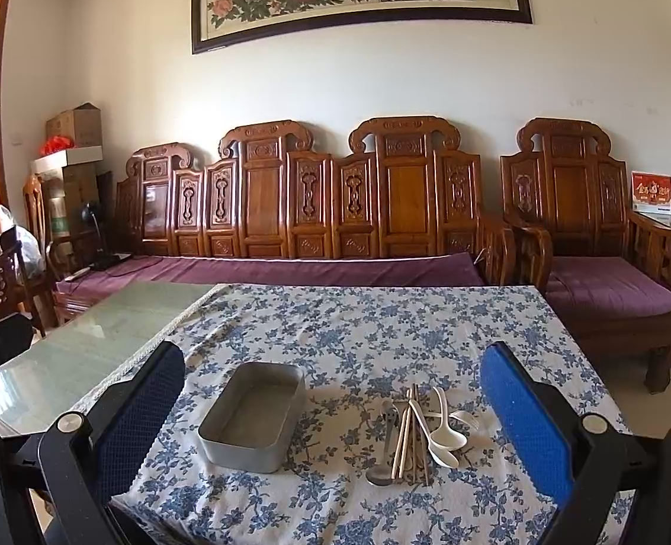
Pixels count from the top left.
the depth at the grey metal tray located at (x=253, y=417), in mm? Just the number. -> 570
How far away from the viewer does point (x=158, y=305) sit, in mm? Just the number. -> 1019
Figure out whether the blue-flowered tablecloth located at (x=365, y=337) or the armchair located at (x=596, y=249) is nearer the camera. -> blue-flowered tablecloth
Work out which of the metal spoon located at (x=378, y=474) and point (x=42, y=372) is closer to the camera. -> metal spoon located at (x=378, y=474)
Work out how far point (x=416, y=107) is from the camera's viewpoint. Use mm. Just the number. -> 1578
